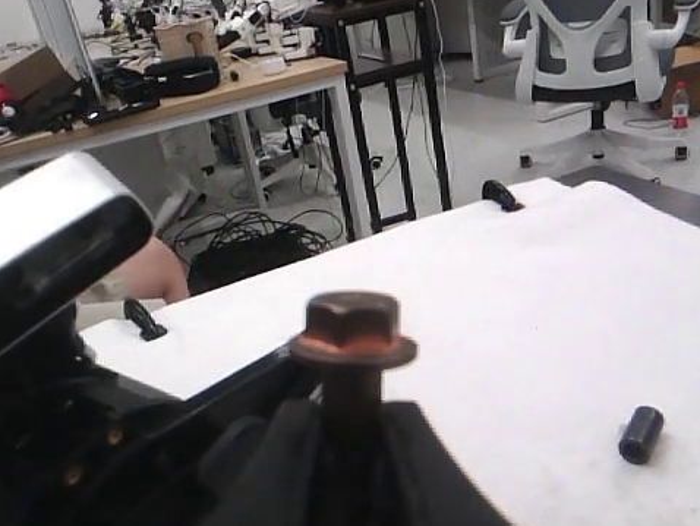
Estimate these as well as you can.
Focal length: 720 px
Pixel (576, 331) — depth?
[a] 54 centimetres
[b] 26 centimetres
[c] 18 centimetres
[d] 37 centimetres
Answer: [a]
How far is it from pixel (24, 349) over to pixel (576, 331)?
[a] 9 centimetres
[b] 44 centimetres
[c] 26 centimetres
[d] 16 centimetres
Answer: [b]
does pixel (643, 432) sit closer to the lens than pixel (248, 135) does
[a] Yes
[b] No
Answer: [a]
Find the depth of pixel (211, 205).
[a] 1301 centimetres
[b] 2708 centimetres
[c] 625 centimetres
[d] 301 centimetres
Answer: [d]
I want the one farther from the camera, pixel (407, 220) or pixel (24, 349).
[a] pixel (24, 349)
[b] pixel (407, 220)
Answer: [b]
